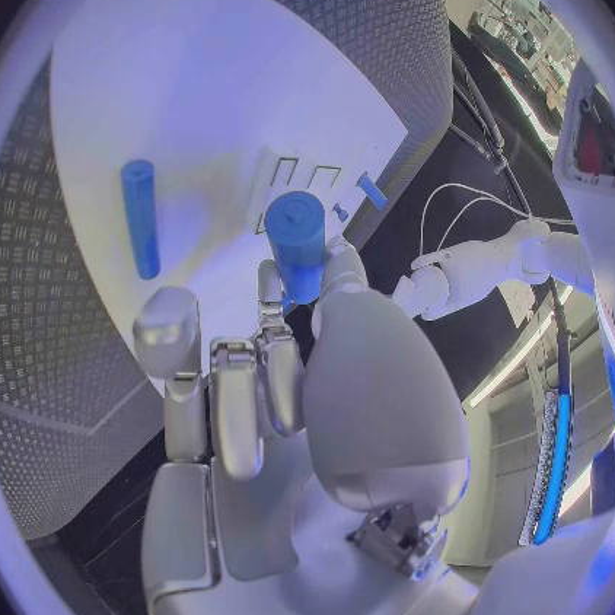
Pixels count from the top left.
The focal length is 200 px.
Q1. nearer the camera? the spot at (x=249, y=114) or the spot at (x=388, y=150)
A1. the spot at (x=249, y=114)

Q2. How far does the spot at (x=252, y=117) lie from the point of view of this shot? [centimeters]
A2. approx. 8.7 cm

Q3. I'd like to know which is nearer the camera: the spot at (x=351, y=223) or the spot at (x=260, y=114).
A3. the spot at (x=260, y=114)

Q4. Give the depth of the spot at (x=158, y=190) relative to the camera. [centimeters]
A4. approx. 7.4 cm

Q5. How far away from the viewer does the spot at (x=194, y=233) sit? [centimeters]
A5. approx. 11.3 cm

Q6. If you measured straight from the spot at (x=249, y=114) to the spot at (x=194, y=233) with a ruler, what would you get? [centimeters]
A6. approx. 6.8 cm

